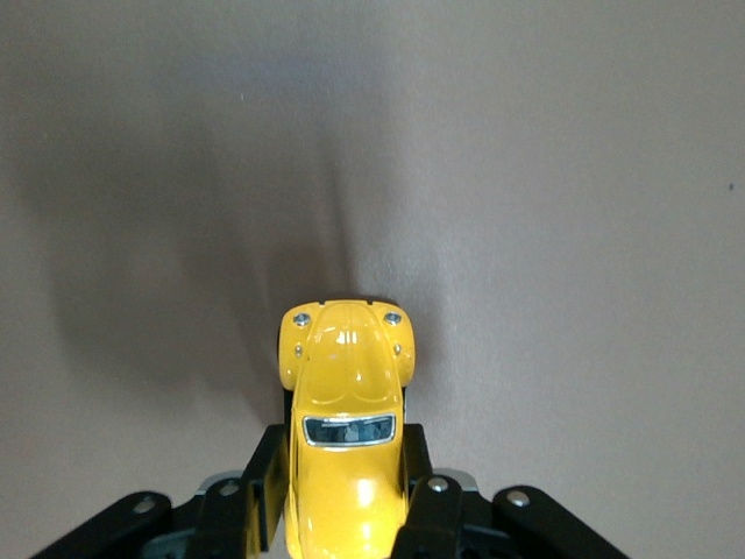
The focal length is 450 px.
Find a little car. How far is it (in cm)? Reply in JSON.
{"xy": [346, 426], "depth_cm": 13.6}
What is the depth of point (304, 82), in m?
0.15
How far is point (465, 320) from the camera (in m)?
0.17
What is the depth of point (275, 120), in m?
0.15
